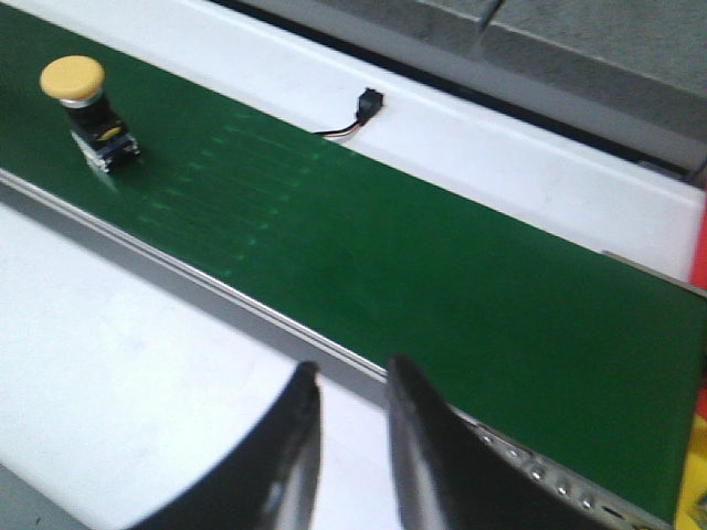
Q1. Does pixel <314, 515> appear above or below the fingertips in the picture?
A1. Below.

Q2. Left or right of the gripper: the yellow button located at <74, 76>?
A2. Left.

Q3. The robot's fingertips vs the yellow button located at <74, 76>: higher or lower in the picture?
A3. Lower.

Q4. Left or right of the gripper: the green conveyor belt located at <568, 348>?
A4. Right.

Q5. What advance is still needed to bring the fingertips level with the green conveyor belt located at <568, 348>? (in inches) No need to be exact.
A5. Around 8 in.

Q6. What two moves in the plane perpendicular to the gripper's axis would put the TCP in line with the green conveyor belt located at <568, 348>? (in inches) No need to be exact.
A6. 5 in to the right, 4 in down.

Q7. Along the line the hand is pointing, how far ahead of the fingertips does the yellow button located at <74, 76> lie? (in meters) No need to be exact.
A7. Around 0.27 m.

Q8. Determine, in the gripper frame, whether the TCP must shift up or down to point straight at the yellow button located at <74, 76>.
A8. Up.

